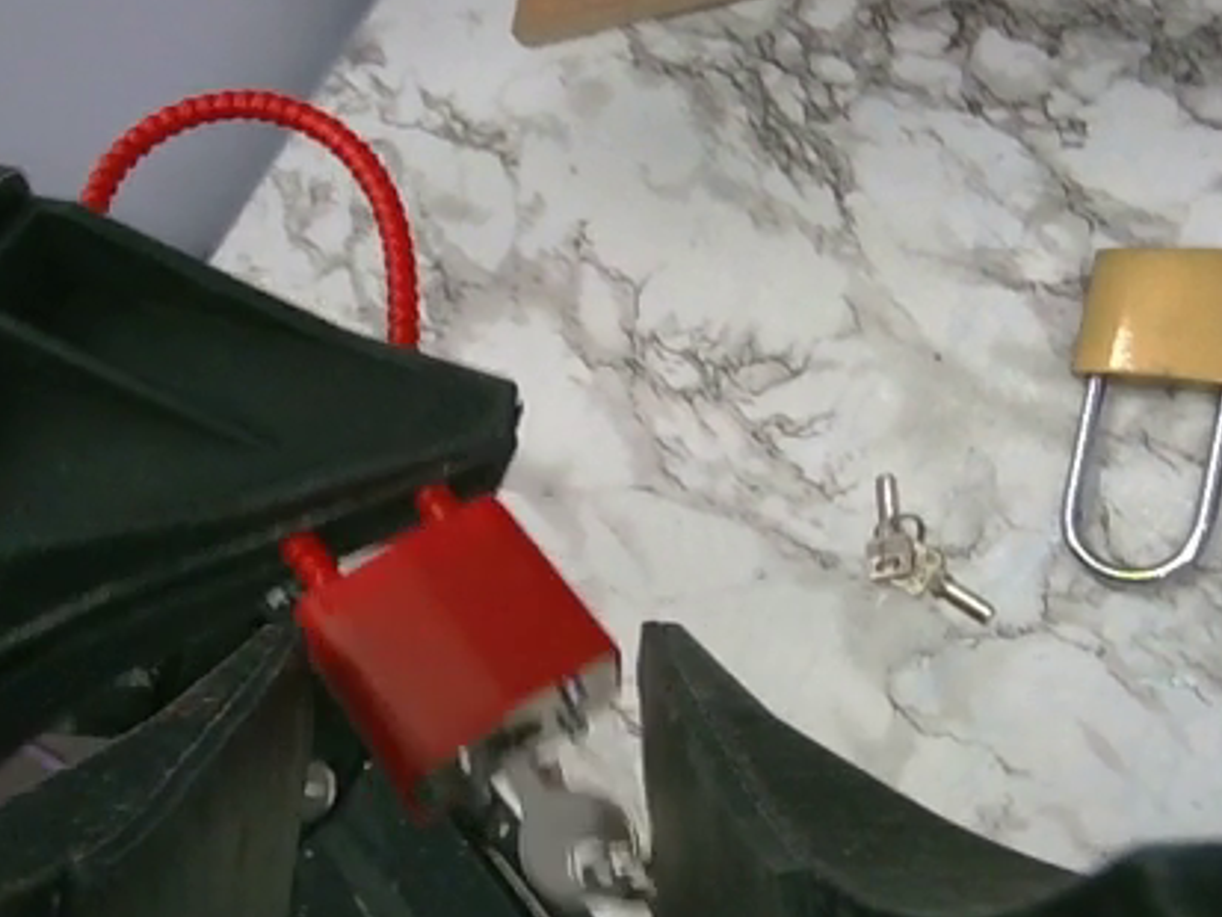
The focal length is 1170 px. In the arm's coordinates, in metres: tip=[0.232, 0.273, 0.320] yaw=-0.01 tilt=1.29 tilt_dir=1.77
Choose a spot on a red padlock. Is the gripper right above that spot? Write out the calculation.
Red padlock: pixel (451, 640)
Where the gripper would land: (475, 644)
Offset right in the image ≈ -0.002 m
Offset up in the image ≈ 0.000 m
Image right, in the arm's axes = (cos(yaw), sin(yaw)) = (cos(-0.01), sin(-0.01)) = (1.000, -0.010)
Image up, in the arm's axes = (-sin(yaw), cos(yaw)) = (0.010, 1.000)
Move = offset right * image right + offset up * image up = -0.002 * (1.000, -0.010) + 0.000 * (0.010, 1.000) = (-0.002, 0.000) m
Target = tip + move = (0.232, 0.273) + (-0.002, 0.000) = (0.230, 0.273) m
Distance to move = sqrt((-0.002)^2 + 0.000^2) = 0.002 m
Lined up (within 0.02 m)? 0.002 < 0.02, so yes
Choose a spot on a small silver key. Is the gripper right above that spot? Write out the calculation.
Small silver key: pixel (581, 829)
Where the gripper would land: (475, 644)
Offset right in the image ≈ -0.185 m (measured parallel to the ground, though from here the point appears right of the landing spot)
Offset up in the image ≈ 0.001 m
Image right, in the arm's axes = (cos(yaw), sin(yaw)) = (cos(-0.01), sin(-0.01)) = (1.000, -0.010)
Image up, in the arm's axes = (-sin(yaw), cos(yaw)) = (0.010, 1.000)
Move = offset right * image right + offset up * image up = -0.185 * (1.000, -0.010) + 0.001 * (0.010, 1.000) = (-0.185, 0.003) m
Target = tip + move = (0.232, 0.273) + (-0.185, 0.003) = (0.047, 0.276) m
Distance to move = sqrt((-0.185)^2 + 0.003^2) = 0.185 m
Lined up (within 0.02 m)? 0.185 >= 0.02, so no
